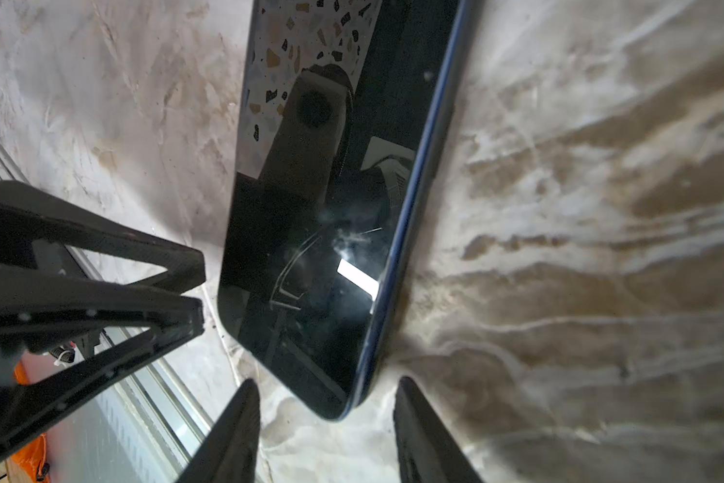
What's the offset between my fingertips and the phone near (x=368, y=0), per axis of my own frame? Use a full sentence.
The fingertips will meet the phone near (x=368, y=0) after a gripper-frame move of 1.3 cm right, 9.5 cm up and 4.5 cm forward.

